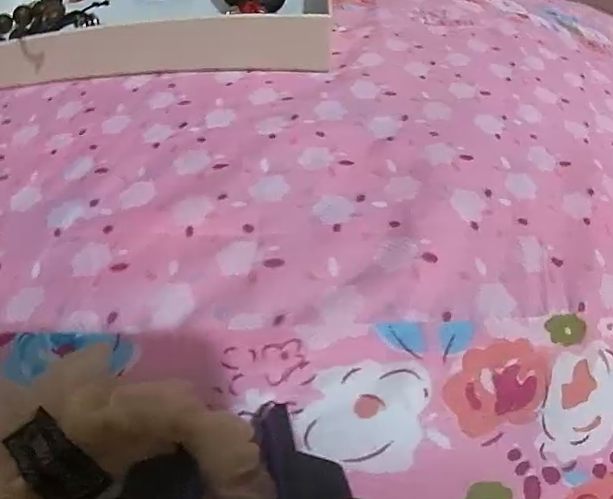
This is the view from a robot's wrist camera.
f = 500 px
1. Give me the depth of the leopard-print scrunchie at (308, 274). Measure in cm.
not in view
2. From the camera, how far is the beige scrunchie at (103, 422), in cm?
10.4
